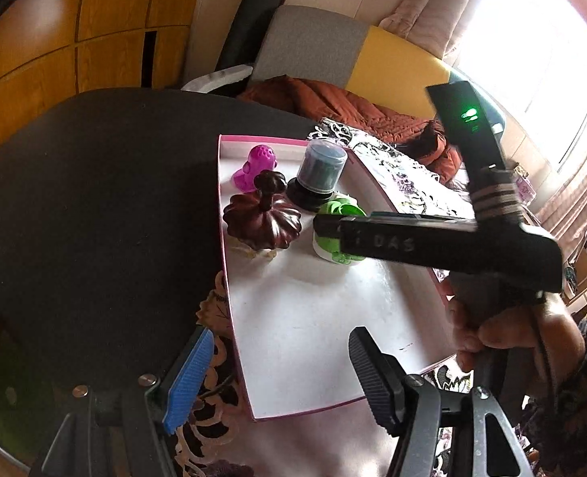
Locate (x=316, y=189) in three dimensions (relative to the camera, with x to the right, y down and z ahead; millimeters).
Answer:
(24, -51, 257)

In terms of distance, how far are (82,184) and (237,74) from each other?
0.767 m

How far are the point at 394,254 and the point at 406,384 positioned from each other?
0.214ft

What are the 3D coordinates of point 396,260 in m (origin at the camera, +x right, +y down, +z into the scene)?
(0.052, 0.010, 0.117)

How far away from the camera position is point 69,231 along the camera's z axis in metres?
0.169

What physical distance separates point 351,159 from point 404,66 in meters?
0.803

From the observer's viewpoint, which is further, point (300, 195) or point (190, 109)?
point (190, 109)

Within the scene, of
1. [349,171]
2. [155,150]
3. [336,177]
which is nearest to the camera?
[336,177]

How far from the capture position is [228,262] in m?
0.196

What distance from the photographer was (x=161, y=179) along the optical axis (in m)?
0.247

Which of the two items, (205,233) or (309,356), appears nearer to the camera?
(309,356)

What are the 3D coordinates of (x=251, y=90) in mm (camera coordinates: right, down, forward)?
(-140, -536, 769)

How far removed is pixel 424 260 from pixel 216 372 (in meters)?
0.139

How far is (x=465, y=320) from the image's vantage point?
0.403 ft

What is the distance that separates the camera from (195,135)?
0.327 m

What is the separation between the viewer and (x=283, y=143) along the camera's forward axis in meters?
0.315

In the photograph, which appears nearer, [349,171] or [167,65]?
[349,171]

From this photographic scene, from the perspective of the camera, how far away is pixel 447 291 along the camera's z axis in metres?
0.196

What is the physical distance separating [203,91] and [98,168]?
1.569ft

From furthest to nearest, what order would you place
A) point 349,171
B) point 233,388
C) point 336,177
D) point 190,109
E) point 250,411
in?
point 190,109 → point 349,171 → point 336,177 → point 233,388 → point 250,411

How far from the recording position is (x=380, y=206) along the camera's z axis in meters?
0.289

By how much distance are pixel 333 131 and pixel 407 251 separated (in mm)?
383

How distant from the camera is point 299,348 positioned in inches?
6.44
